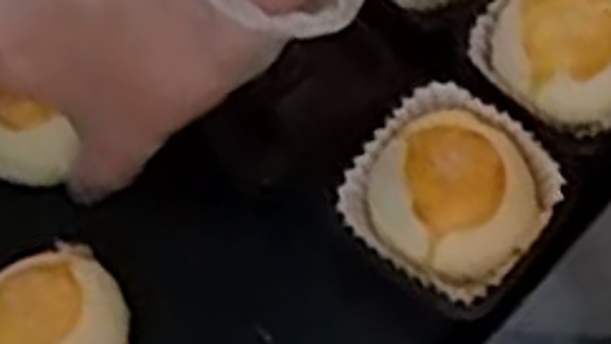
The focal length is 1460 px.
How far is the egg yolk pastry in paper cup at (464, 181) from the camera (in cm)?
52.2
